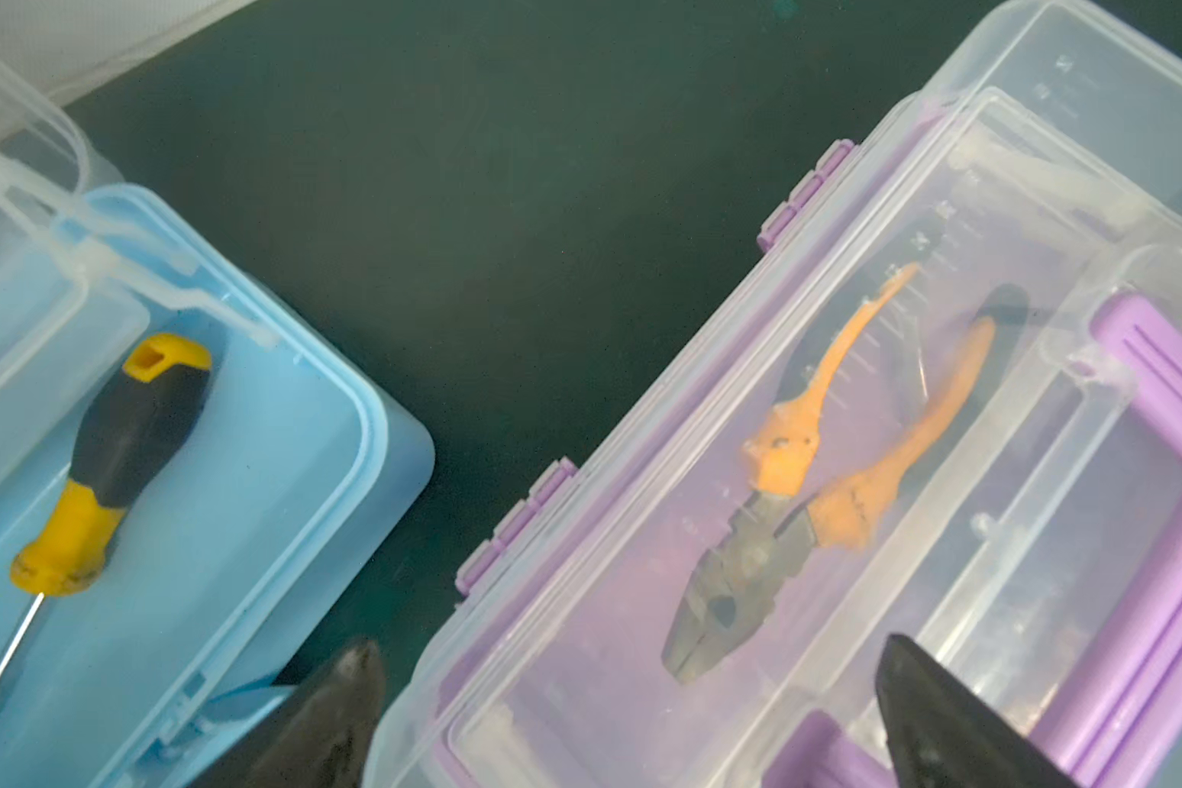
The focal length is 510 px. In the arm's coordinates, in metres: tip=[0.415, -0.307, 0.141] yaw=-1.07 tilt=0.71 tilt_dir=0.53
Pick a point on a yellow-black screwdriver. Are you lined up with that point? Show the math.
Yellow-black screwdriver: pixel (101, 477)
Going straight down, the gripper lands at: (637, 588)
Gap right in the picture: about -0.221 m
Gap up in the picture: about 0.042 m
Picture right, in the arm's axes = (cos(yaw), sin(yaw)) = (cos(-1.07), sin(-1.07)) = (0.480, -0.877)
Picture up, in the arm's axes = (-sin(yaw), cos(yaw)) = (0.877, 0.480)
Move = gap right * picture right + gap up * picture up = -0.221 * (0.480, -0.877) + 0.042 * (0.877, 0.480) = (-0.069, 0.214) m
Goal = tip + move = (0.415, -0.307) + (-0.069, 0.214) = (0.346, -0.093) m
Distance to move = sqrt((-0.069)^2 + 0.214^2) = 0.225 m
Lined up (within 0.02 m)? 0.225 >= 0.02, so no
